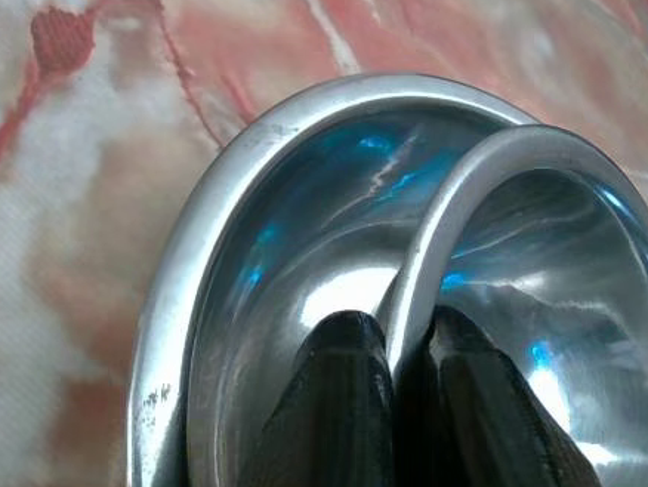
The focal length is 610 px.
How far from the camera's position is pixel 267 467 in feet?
0.20

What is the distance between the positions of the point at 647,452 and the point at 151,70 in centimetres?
16.5

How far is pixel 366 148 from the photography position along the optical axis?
14.5cm

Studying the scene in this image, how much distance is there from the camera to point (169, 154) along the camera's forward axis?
0.515 feet

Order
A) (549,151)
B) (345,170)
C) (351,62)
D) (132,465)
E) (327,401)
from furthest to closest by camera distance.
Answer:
(351,62), (345,170), (549,151), (132,465), (327,401)

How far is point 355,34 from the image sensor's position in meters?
0.22

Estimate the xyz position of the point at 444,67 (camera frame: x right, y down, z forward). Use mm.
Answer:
(48, -70, 243)

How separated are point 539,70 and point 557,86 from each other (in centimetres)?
1.2

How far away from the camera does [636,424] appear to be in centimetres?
15.1

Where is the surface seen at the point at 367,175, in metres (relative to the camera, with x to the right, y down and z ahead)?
(0.011, -0.017, 0.150)

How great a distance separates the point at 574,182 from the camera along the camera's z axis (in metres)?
0.14

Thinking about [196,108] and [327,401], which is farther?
[196,108]

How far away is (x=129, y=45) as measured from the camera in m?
0.17

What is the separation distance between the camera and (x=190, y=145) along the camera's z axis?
16.1 centimetres

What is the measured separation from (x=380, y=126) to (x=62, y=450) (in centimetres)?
9.6

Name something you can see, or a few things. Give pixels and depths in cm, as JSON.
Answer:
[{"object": "smaller bowl", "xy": [567, 305], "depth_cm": 15.4}, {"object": "wider bowl", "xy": [184, 394], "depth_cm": 9.4}]

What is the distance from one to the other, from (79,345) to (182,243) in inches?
1.40

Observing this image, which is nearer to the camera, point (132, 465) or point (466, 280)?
point (132, 465)
